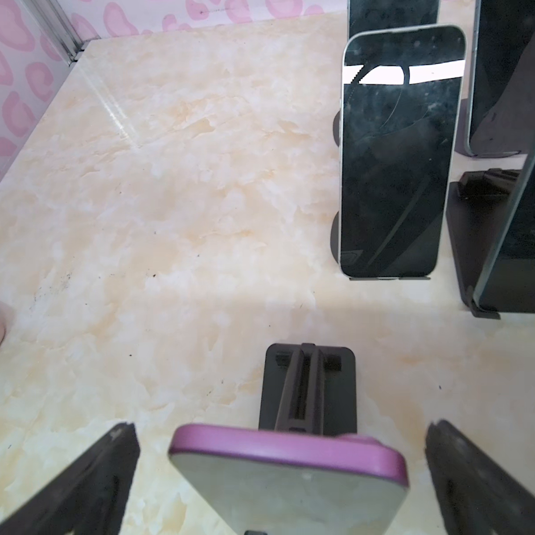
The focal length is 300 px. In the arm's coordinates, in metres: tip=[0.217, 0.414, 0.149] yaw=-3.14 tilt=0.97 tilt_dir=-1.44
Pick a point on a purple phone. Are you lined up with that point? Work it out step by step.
Purple phone: pixel (283, 483)
Spot straight below the gripper: (275, 439)
Offset right in the picture ≈ 0.001 m
Offset up in the picture ≈ -0.011 m
Picture right, in the arm's axes = (cos(yaw), sin(yaw)) = (cos(-3.14), sin(-3.14)) = (-1.000, -0.002)
Picture up, in the arm's axes = (-sin(yaw), cos(yaw)) = (0.002, -1.000)
Move = offset right · picture right + offset up · picture up = 0.001 · (-1.000, -0.002) + (-0.011) · (0.002, -1.000) = (-0.001, 0.011) m
Goal = tip + move = (0.217, 0.414) + (-0.001, 0.011) = (0.216, 0.425) m
Length of the move = √((-0.001)² + 0.011²) = 0.011 m
Lined up (within 0.02 m)? 0.011 < 0.02, so yes
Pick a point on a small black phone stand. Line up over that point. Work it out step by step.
Small black phone stand: pixel (310, 374)
Spot straight below the gripper: (275, 439)
Offset right in the picture ≈ 0.003 m
Offset up in the picture ≈ 0.036 m
Picture right, in the arm's axes = (cos(yaw), sin(yaw)) = (cos(-3.14), sin(-3.14)) = (-1.000, -0.002)
Picture up, in the arm's axes = (-sin(yaw), cos(yaw)) = (0.002, -1.000)
Move = offset right · picture right + offset up · picture up = 0.003 · (-1.000, -0.002) + 0.036 · (0.002, -1.000) = (-0.003, -0.036) m
Goal = tip + move = (0.217, 0.414) + (-0.003, -0.036) = (0.214, 0.378) m
Length of the move = √((-0.003)² + (-0.036)²) = 0.036 m
Lined up before the move (within 0.02 m)? 0.036 ≥ 0.02, so no
